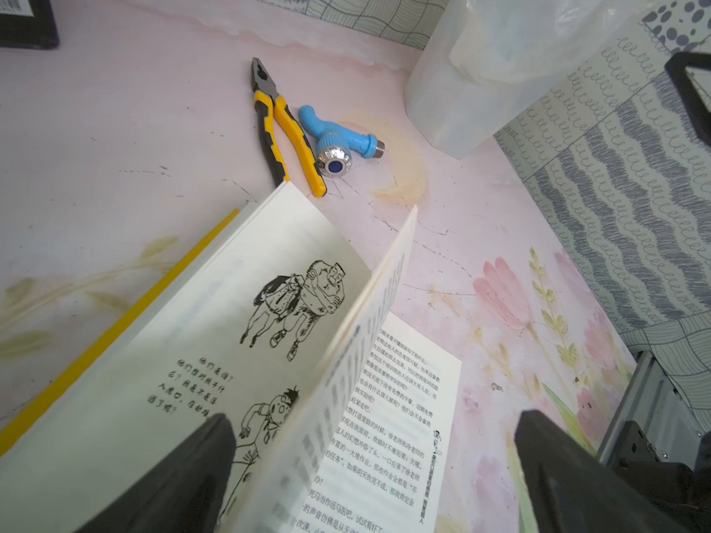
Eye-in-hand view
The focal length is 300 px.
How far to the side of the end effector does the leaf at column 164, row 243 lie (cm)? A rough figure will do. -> Left by 16 cm
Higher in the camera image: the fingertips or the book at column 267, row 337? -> The book at column 267, row 337
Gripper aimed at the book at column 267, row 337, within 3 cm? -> No
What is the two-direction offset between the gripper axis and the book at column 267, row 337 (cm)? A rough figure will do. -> Left by 6 cm and down by 3 cm
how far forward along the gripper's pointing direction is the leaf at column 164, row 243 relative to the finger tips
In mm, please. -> 143 mm
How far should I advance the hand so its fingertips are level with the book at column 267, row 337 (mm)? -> 75 mm
